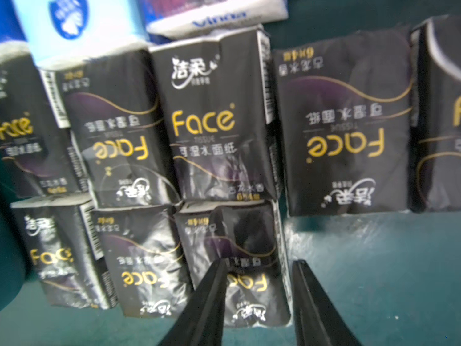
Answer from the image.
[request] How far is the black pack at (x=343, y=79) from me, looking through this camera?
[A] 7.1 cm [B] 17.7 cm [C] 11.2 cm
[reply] [A]
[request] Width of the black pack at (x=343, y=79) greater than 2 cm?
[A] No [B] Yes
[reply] [B]
